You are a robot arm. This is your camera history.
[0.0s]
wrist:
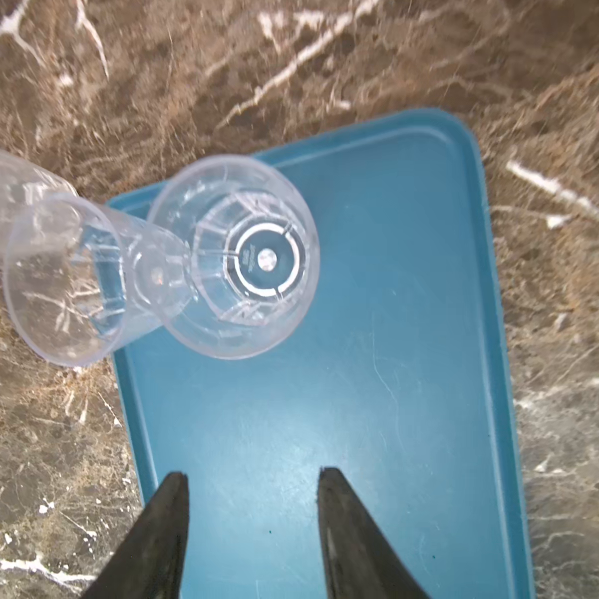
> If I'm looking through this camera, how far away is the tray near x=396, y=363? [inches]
Around 8.8 in
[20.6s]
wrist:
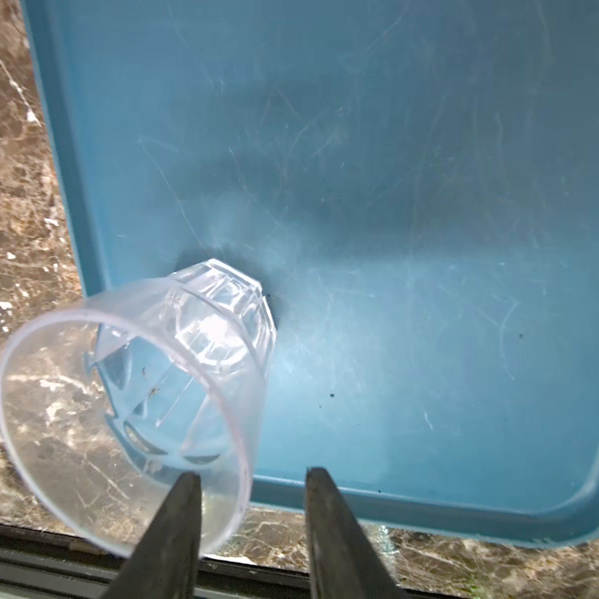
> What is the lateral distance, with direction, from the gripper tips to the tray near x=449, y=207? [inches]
3.2 in to the right
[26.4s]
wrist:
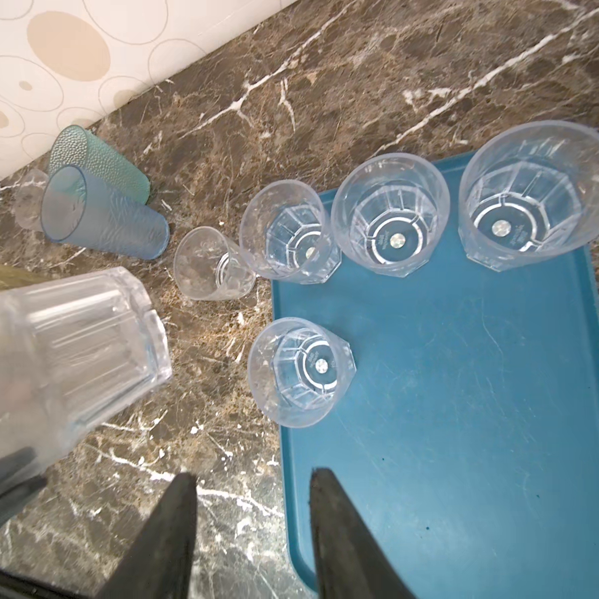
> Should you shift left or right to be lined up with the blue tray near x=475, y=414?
Right
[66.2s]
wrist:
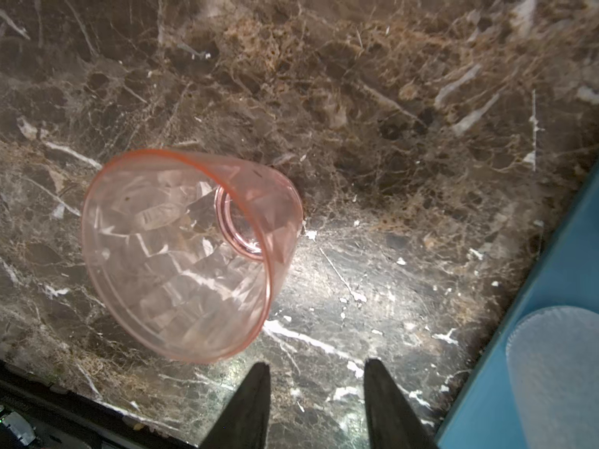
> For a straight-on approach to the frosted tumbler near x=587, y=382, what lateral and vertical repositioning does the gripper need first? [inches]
3.9 in to the right, then 0.1 in down
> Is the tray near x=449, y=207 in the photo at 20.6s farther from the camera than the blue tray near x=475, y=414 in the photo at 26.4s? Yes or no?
No
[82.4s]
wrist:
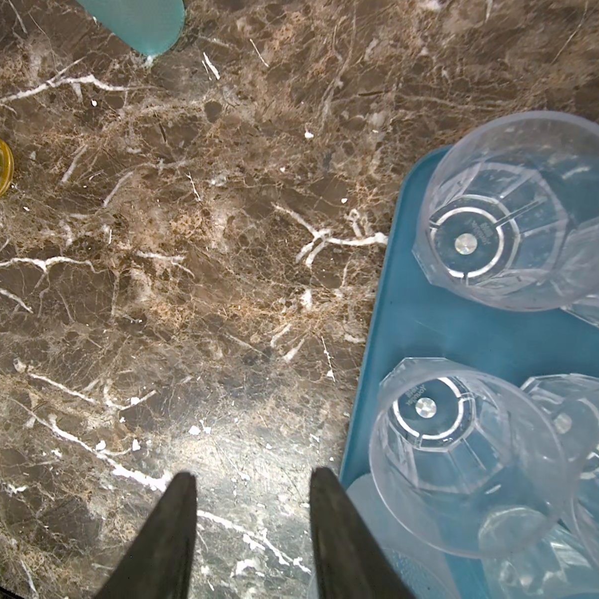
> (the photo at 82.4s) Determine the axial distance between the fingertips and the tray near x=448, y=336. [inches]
Around 5.6 in
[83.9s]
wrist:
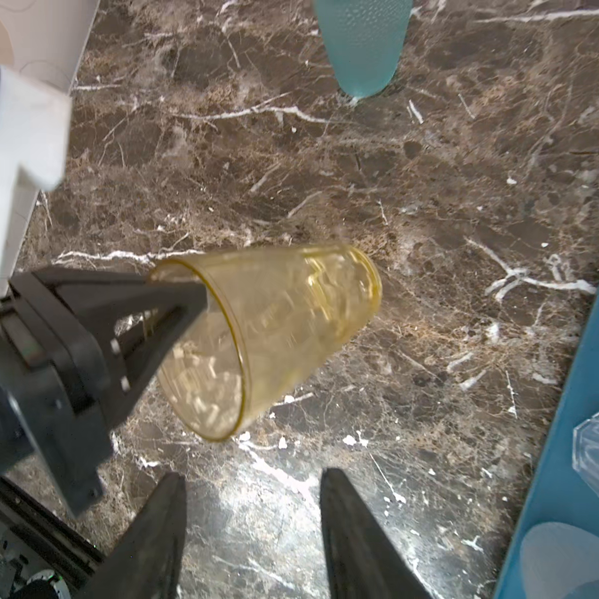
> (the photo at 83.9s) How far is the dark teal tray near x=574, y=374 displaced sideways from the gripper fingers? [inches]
9.3 in to the right
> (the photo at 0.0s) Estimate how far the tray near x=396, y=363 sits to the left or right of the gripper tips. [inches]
3.7 in to the right
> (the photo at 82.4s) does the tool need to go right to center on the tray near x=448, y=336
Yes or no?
Yes
